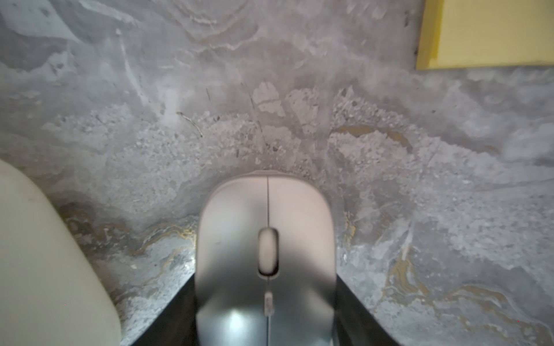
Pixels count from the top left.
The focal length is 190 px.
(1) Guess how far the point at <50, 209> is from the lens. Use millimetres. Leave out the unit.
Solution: 101
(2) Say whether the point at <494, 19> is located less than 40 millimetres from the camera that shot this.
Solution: No.
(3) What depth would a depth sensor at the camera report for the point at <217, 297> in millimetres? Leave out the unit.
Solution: 72
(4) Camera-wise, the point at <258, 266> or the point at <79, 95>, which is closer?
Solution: point at <258, 266>
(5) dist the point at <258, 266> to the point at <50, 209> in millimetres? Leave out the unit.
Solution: 114
